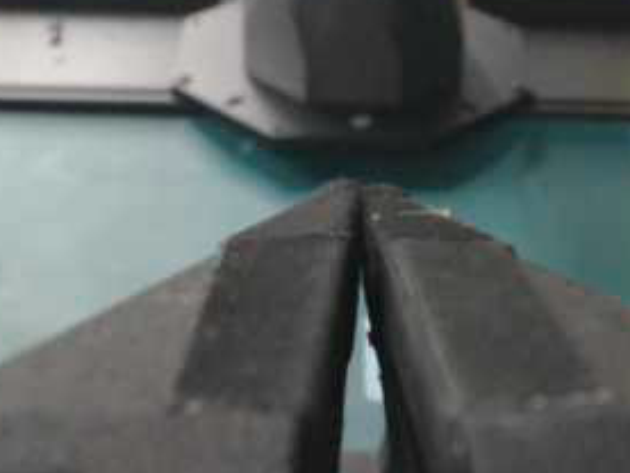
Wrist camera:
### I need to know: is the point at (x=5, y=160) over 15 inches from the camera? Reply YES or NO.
YES

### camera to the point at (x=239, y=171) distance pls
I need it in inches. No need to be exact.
30 inches

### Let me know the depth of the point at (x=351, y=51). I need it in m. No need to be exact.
0.72 meters

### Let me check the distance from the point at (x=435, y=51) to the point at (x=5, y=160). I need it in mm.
227 millimeters

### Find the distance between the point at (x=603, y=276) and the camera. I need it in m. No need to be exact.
0.68 meters

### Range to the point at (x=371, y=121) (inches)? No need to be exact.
30 inches

